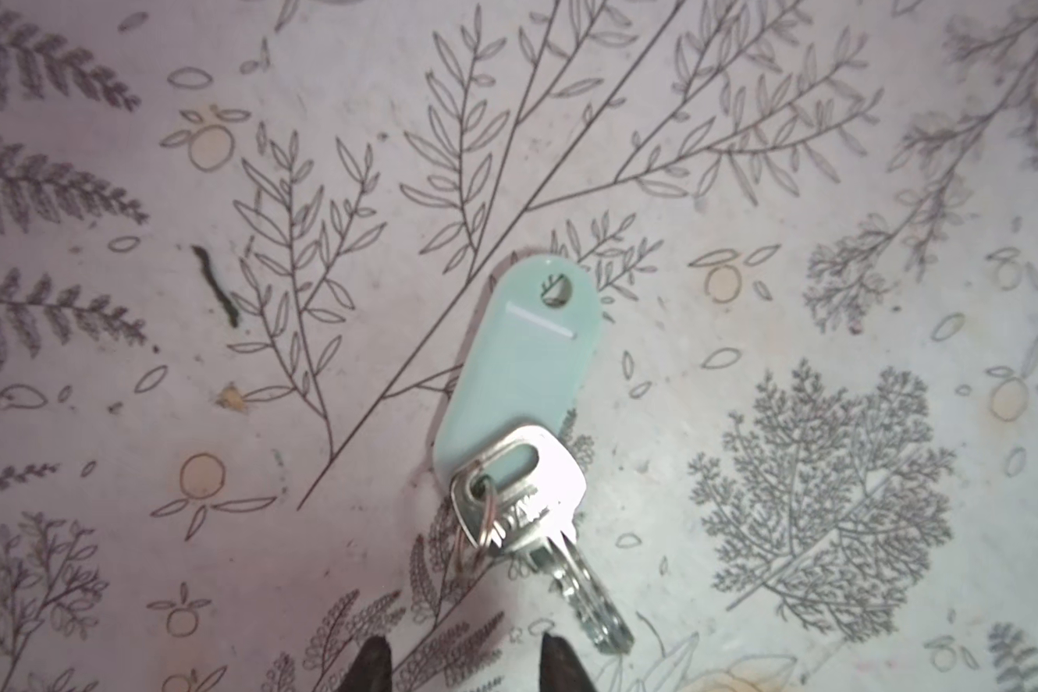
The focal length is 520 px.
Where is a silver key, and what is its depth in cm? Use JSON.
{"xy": [515, 519], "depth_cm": 10.7}
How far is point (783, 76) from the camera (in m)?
0.102
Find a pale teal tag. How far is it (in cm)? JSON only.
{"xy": [530, 353], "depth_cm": 10.3}
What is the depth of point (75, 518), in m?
0.098
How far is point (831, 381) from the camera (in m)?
0.111
